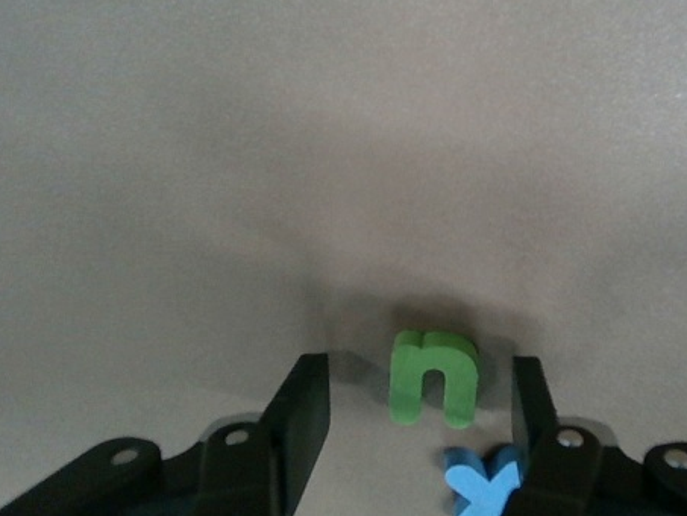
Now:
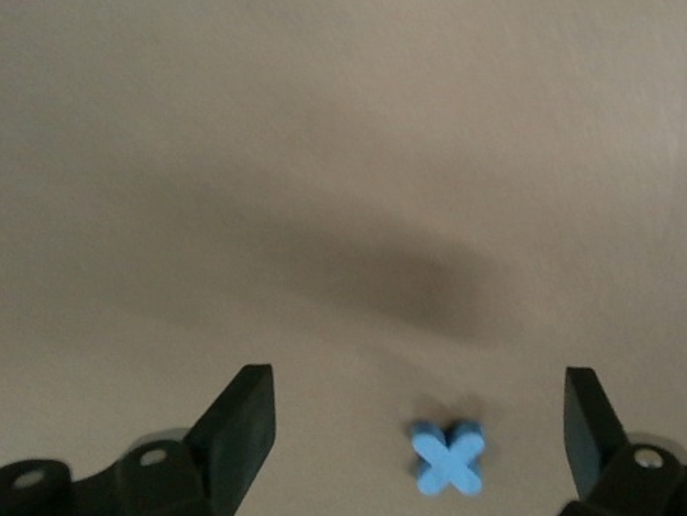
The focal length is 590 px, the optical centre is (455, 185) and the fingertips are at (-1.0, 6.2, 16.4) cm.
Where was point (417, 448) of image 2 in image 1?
[452, 482]
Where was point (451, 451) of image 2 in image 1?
[492, 483]
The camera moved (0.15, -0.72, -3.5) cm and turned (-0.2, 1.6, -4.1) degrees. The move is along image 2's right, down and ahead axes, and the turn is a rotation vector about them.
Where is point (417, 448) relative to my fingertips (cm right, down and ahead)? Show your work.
Same point in image 1: (452, 482)
Lens distortion: small
With the camera's turn undone = (452, 482) rotated by (0.2, -1.6, 4.1) degrees = (414, 478)
Disparity in y = 478 - 448 = 30 px
Pixels from centre = 478 - 185 = 293 px
Depth = (focal length * move down - pixels from centre * move ahead) / disparity = (590 * (-0.72) - 293 * (-3.5)) / 30 = (-424.8 - (-1025.5)) / 30 = 600.7 / 30 = 20.0 cm
Right of the camera = (x - centre x) * depth / focal length = (417 - 455) * 20.0 / 590 = -1.3 cm
Down from the camera = (y - centre y) * depth / focal length = (448 - 185) * 20.0 / 590 = 8.9 cm
Offset = (right, down, depth) - fingertips = (-1.3, 8.9, 20.0) - (-1.0, 6.2, 16.4) = (-0.3, 2.7, 3.6) cm
Would closing now pinch that exact spot? no
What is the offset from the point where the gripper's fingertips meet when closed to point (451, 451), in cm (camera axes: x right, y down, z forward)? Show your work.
Same point in image 1: (492, 483)
Lens distortion: small
With the camera's turn undone = (492, 483) rotated by (0.2, -1.6, 4.1) degrees = (454, 481)
Disparity in y = 481 - 451 = 30 px
Pixels from centre = 481 - 185 = 296 px
Depth = (focal length * move down - pixels from centre * move ahead) / disparity = (590 * (-0.72) - 296 * (-3.5)) / 30 = (-424.8 - (-1036)) / 30 = 611.2 / 30 = 20.4 cm
Right of the camera = (x - centre x) * depth / focal length = (451 - 455) * 20.4 / 590 = -0.1 cm
Down from the camera = (y - centre y) * depth / focal length = (451 - 185) * 20.4 / 590 = 9.2 cm
Offset = (right, down, depth) - fingertips = (-0.1, 9.2, 20.4) - (-1.0, 6.2, 16.4) = (0.9, 3.0, 4.0) cm
Would closing now pinch that exact spot? no
